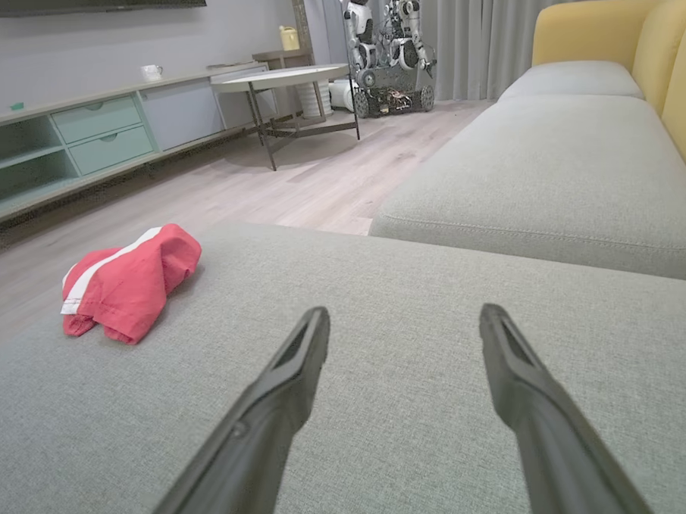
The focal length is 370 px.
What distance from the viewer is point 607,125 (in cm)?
86.3

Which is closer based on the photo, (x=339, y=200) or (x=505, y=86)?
(x=339, y=200)

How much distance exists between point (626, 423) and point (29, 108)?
2322mm

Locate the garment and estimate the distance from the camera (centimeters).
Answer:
(129,284), 41.5 centimeters

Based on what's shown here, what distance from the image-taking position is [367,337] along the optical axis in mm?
321

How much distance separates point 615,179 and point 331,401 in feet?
1.994

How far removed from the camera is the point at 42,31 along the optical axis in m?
2.096

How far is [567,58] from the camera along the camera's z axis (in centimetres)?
232.3

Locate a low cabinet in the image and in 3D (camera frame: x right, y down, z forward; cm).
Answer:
(48,143), at (-135.8, -52.4, 193.8)

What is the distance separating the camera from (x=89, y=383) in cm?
35.4

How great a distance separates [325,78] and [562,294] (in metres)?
2.182

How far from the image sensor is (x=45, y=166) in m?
2.051

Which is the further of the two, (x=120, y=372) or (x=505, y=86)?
(x=505, y=86)

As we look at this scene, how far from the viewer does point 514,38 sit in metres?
3.154

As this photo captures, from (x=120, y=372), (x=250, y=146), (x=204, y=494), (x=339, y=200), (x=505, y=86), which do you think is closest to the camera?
(x=204, y=494)

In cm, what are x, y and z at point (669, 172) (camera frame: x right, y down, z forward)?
(58.6, -15.6, 59.9)

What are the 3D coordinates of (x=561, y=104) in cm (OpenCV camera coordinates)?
(67.4, -47.7, 110.3)

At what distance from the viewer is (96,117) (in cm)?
202.3

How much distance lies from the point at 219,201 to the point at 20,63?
1.189 meters
